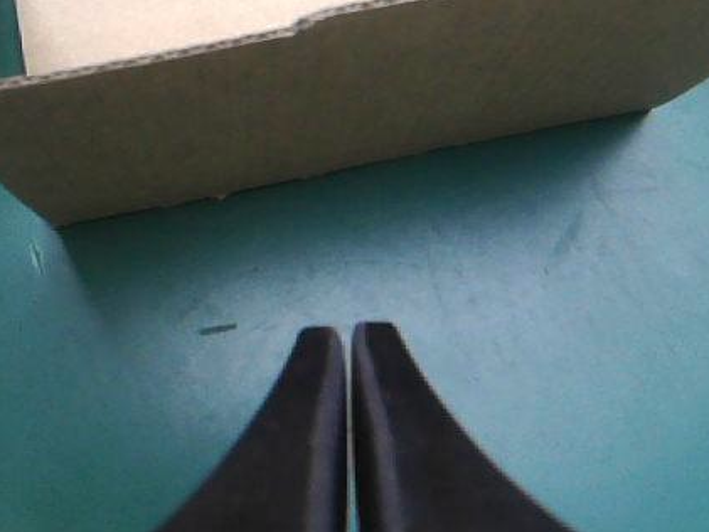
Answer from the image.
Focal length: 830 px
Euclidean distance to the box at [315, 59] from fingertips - 65 mm.
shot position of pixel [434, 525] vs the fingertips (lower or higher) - Lower.
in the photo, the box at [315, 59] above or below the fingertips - Above.
